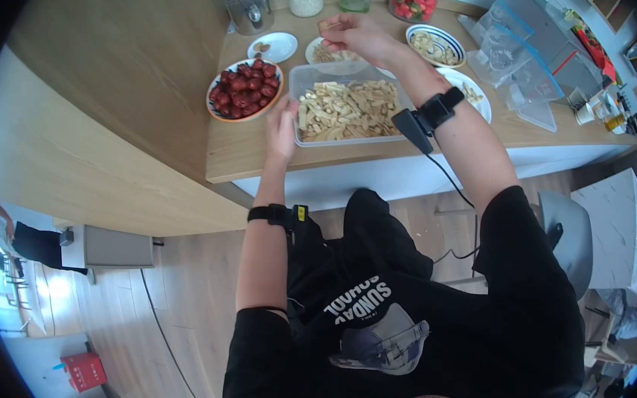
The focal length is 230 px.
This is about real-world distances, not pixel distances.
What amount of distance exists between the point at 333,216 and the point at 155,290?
1.322 m

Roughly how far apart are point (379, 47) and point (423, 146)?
0.491 feet

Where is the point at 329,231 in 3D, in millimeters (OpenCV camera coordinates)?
(59, 170, 1223)

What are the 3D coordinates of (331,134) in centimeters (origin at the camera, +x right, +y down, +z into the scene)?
(2.3, -11.9, 42.0)

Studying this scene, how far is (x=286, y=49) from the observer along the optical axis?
50.3cm

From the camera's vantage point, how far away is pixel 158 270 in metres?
1.226

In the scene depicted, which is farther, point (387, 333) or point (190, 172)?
point (190, 172)

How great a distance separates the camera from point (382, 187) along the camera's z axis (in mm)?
845

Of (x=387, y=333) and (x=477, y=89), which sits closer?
(x=387, y=333)

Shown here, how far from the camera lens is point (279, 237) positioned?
0.360 meters

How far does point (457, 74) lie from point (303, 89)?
1.290ft

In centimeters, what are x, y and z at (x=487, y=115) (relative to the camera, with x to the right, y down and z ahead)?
(40.7, -19.9, 42.3)

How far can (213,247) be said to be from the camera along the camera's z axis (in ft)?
4.120

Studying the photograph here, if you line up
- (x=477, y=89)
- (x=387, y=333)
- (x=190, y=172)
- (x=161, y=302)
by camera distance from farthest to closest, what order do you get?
(x=161, y=302) > (x=477, y=89) > (x=190, y=172) > (x=387, y=333)

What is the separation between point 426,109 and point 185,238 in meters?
1.411

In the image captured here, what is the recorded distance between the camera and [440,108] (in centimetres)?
24.4

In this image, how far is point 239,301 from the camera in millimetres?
303

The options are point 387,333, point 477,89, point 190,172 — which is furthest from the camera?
point 477,89

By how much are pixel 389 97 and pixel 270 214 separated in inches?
12.54

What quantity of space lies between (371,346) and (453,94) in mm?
372

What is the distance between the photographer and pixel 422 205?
1.245 meters

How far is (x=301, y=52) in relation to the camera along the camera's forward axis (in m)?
0.509
